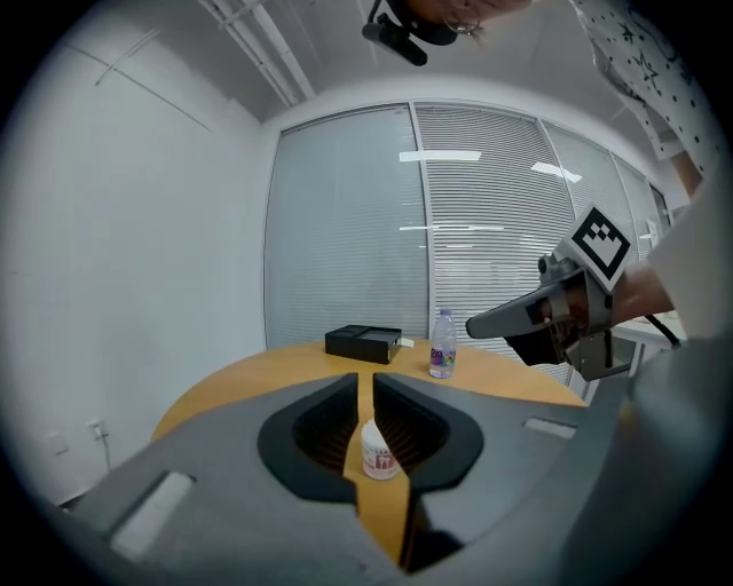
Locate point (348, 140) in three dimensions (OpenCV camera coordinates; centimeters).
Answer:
(-11.8, -109.5, 102.4)

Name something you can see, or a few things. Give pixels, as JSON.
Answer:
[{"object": "container", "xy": [378, 450]}]

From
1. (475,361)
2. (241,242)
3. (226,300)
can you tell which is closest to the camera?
(475,361)

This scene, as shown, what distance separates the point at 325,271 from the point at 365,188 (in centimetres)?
58.7

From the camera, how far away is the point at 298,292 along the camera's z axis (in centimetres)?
107.7

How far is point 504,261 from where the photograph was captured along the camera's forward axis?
0.83 m

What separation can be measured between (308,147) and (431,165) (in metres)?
0.94

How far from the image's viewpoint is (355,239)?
1005 mm

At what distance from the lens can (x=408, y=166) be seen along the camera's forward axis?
94.2 cm

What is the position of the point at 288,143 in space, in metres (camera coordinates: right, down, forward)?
(-0.653, -1.244, 1.130)

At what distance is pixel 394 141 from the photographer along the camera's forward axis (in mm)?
959

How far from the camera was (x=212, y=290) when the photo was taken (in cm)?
90.6

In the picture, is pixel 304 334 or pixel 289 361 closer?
pixel 289 361

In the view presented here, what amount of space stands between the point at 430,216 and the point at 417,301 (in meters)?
0.49

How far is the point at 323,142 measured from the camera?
106.2 centimetres

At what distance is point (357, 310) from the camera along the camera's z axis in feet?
3.28

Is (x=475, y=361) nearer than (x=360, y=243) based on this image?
Yes

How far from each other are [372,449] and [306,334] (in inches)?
38.95
